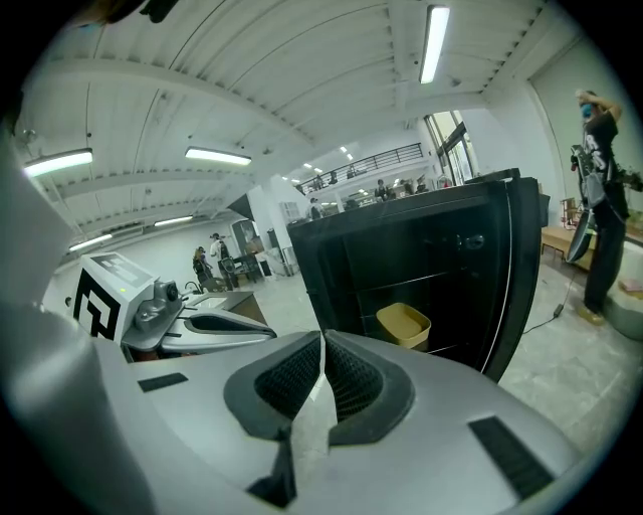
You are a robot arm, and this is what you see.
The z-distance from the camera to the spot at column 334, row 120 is 223.4 centimetres.
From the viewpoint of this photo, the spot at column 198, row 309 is 15.1 centimetres away.
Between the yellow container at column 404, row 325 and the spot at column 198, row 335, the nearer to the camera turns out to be the spot at column 198, row 335.
